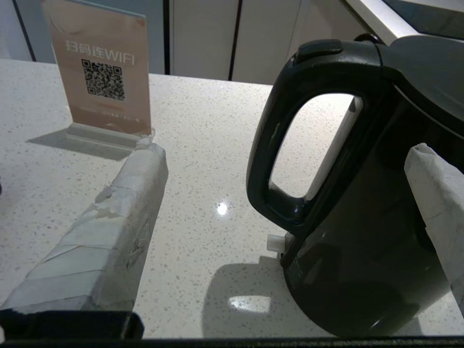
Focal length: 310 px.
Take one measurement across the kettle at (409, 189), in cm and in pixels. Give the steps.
Physical span ≈ 20.8 cm
Edges: (409, 37), (409, 320)
Span in the image = 320 − 37 = 283 px
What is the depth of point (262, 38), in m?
1.666
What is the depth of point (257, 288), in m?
0.299
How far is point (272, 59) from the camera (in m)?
1.768
